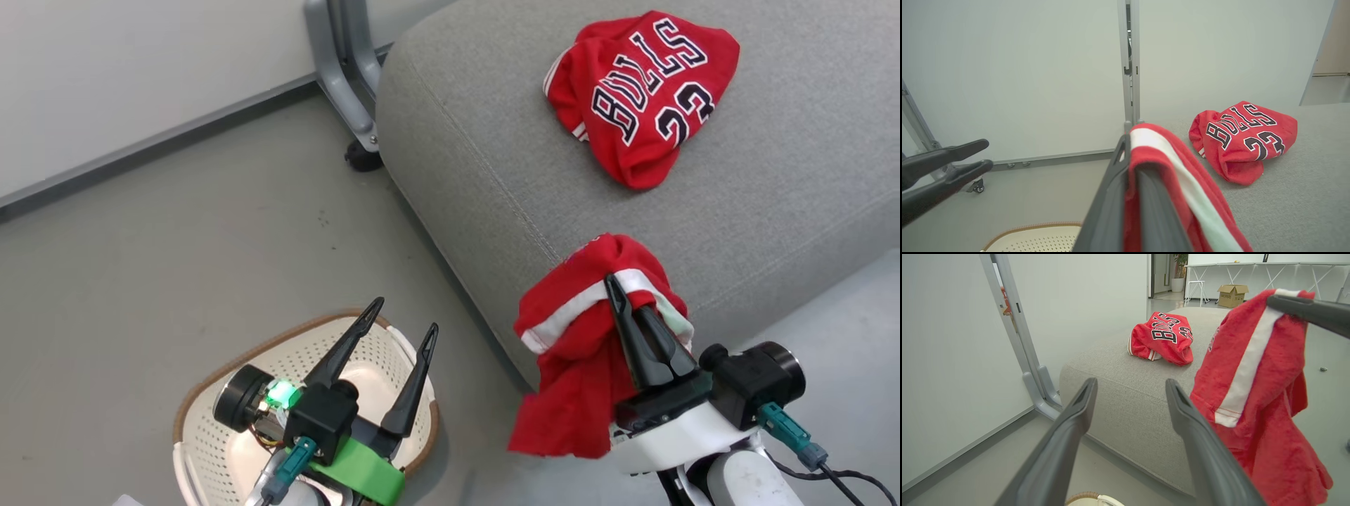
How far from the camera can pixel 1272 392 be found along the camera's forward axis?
145 millimetres

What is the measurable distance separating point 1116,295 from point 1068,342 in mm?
440

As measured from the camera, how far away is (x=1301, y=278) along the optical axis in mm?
2702

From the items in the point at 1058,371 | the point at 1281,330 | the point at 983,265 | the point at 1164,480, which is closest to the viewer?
the point at 1281,330

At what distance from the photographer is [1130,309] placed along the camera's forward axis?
3.913 feet

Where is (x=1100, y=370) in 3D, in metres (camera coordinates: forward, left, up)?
(0.470, 0.072, 0.010)

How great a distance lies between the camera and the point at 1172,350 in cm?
40.4

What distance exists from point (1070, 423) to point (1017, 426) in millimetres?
844

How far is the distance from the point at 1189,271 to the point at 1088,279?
11.988 feet

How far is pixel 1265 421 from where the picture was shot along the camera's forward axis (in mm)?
160

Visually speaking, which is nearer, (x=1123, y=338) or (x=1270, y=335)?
(x=1270, y=335)

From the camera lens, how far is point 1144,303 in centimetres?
132.3

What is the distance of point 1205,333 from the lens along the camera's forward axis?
60.7cm

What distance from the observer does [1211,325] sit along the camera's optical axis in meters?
0.698

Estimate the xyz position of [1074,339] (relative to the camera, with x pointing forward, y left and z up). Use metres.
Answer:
(0.857, 0.263, 0.171)

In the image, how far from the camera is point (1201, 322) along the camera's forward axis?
28.87 inches

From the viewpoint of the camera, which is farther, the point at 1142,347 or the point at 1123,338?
the point at 1123,338

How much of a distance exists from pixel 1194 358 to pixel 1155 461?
0.278m

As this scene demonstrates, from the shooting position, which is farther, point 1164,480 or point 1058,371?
point 1058,371

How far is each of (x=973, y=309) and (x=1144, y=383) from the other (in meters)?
0.573

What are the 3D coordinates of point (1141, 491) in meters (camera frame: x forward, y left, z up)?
(0.502, -0.044, -0.353)

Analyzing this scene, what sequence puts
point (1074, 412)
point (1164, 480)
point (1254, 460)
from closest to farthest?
point (1074, 412) < point (1254, 460) < point (1164, 480)

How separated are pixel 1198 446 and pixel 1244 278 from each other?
4257 millimetres
